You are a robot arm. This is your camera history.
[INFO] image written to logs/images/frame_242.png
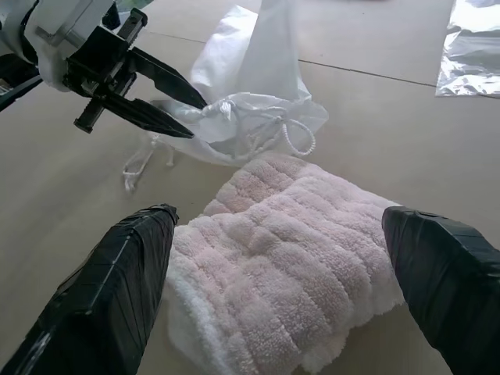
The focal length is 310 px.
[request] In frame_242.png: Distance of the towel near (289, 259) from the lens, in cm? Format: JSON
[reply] {"value_cm": 13.6}
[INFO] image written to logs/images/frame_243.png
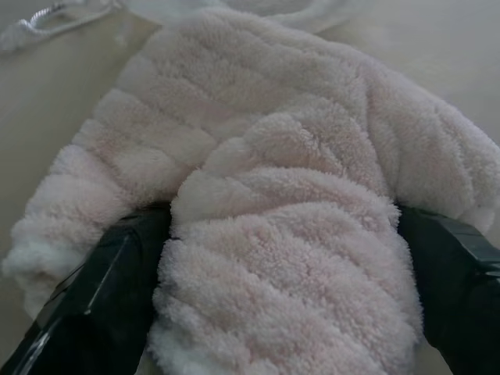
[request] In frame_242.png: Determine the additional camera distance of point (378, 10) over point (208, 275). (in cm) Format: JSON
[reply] {"value_cm": 19.3}
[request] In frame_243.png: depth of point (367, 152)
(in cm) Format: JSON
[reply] {"value_cm": 8.1}
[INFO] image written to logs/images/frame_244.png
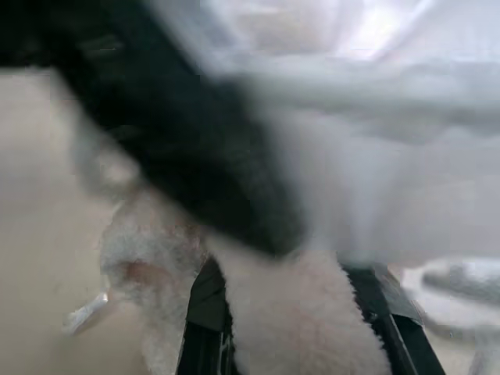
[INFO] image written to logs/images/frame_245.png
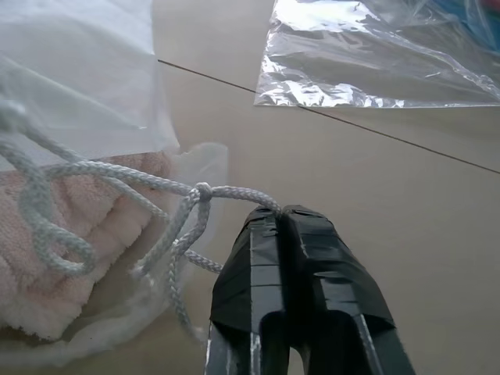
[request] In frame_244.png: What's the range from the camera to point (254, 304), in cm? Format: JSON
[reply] {"value_cm": 6.0}
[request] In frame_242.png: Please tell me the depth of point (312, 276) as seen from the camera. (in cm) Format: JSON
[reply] {"value_cm": 12.7}
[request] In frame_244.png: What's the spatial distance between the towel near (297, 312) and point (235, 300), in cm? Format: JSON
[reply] {"value_cm": 1.3}
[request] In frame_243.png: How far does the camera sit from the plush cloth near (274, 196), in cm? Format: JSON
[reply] {"value_cm": 7.1}
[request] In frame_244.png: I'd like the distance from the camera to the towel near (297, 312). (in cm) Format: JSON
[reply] {"value_cm": 5.7}
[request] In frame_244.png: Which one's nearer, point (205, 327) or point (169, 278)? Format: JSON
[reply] {"value": "point (205, 327)"}
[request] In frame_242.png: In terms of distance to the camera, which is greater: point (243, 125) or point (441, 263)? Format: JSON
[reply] {"value": "point (243, 125)"}
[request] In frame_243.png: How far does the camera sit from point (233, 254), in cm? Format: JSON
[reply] {"value_cm": 6.6}
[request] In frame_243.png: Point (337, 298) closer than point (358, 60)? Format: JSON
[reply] {"value": true}
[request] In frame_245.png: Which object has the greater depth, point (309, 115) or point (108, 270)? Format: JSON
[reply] {"value": "point (309, 115)"}
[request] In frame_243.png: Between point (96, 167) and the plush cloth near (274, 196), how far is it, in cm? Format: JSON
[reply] {"value_cm": 5.2}
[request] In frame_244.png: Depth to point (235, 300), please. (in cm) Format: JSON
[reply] {"value_cm": 6.2}
